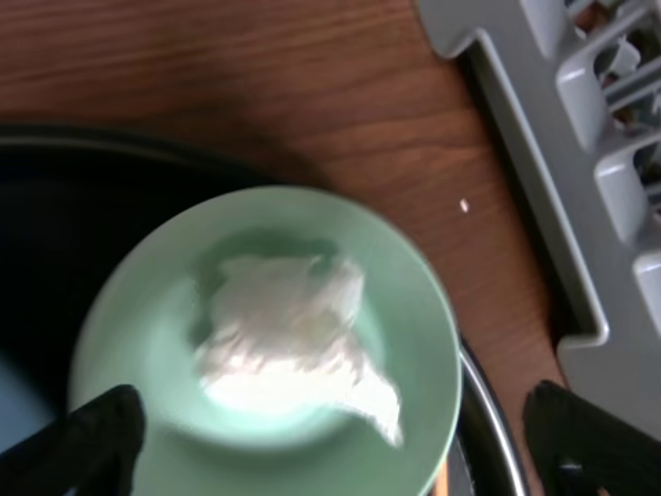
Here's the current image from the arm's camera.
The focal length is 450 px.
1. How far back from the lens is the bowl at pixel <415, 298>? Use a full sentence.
By my estimate, the bowl at pixel <415, 298> is 0.159 meters from the camera.
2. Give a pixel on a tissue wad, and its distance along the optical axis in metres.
<284, 338>, 0.153 meters
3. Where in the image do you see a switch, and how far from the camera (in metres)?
I can't tell, because I don't see any switch.
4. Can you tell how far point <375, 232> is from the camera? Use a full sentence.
Seen from the camera, point <375, 232> lies at a depth of 0.152 meters.
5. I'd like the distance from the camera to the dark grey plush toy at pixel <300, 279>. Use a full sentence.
I don't see the dark grey plush toy anywhere in the frame.
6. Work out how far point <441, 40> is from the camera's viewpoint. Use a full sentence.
The range from the camera to point <441, 40> is 0.218 meters.
